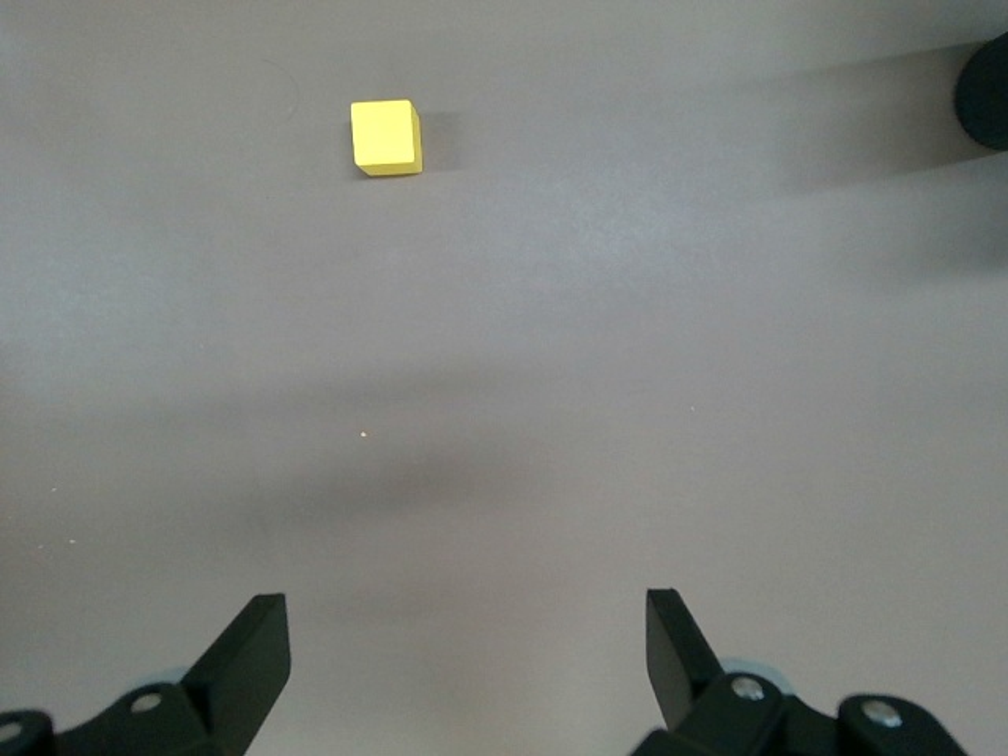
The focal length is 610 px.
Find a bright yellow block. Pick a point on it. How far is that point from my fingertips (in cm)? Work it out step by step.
Where the fingertips would meet: at (467, 602), depth ≈ 16.4 cm
Bright yellow block: at (386, 126), depth ≈ 48.2 cm
Ahead = object depth − fingertip depth = 48.2 − 16.4 = 31.8 cm
Right of the fingertips ≈ -8.6 cm
Down from the fingertips ≈ -26.1 cm
Total distance = √(ahead² + right² + down²) = √(31.8² + (-8.6)² + (-26.1)²) = 42.0 cm
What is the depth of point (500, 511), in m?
0.581
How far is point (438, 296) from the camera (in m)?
0.553
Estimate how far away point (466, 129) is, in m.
0.532
